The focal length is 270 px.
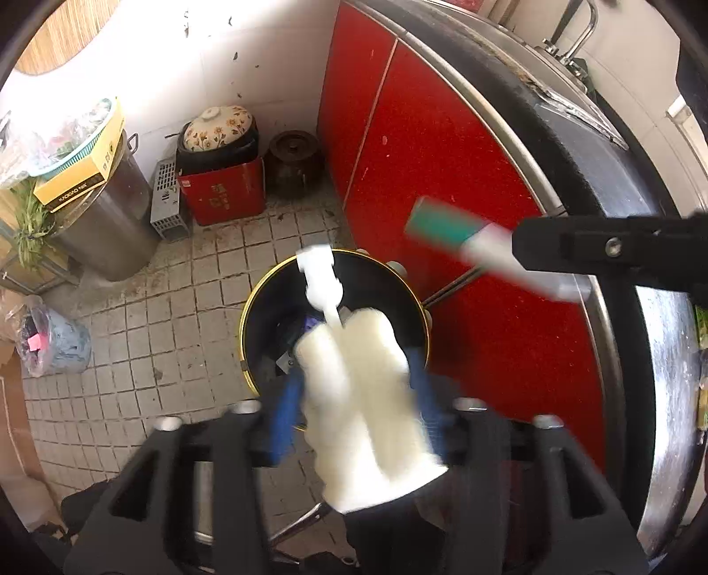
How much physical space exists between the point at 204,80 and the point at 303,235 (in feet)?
2.113

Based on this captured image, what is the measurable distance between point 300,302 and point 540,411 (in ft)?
1.393

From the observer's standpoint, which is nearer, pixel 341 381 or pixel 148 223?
pixel 341 381

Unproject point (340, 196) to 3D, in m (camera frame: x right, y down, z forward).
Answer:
(-0.043, -0.287, 0.816)

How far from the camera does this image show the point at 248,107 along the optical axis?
0.709 m

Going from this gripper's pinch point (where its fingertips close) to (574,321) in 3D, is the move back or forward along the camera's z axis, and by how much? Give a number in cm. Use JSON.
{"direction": "forward", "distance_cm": 6.1}

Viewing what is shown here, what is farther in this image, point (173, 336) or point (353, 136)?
point (173, 336)

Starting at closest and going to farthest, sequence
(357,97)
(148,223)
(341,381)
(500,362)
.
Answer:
(341,381), (500,362), (357,97), (148,223)

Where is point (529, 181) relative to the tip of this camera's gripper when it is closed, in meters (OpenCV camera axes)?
(0.166, -0.136, 0.074)

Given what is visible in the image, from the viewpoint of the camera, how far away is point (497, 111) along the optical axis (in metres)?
0.186

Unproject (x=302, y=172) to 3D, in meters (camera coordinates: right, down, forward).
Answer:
(-0.171, -0.375, 0.818)

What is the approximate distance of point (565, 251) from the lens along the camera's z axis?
0.224 feet

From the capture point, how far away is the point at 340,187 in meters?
0.798

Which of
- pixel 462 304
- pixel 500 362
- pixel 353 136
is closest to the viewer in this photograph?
pixel 500 362

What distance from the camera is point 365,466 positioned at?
8.5 centimetres

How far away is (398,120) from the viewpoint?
1.328 ft

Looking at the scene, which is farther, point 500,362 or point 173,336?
point 173,336

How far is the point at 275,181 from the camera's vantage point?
838 mm

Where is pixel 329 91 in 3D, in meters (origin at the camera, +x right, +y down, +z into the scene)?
(-0.075, -0.605, 0.673)

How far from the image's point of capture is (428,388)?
9.3cm

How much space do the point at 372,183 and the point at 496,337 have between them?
16.66 inches

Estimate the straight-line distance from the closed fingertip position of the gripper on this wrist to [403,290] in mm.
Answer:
258

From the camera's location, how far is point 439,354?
1.530ft

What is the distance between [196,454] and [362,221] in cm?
67.9

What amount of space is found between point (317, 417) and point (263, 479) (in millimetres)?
785

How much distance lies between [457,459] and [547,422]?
3.4cm

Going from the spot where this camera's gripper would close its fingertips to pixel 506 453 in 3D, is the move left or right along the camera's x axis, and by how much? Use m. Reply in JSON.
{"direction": "right", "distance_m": 0.041}
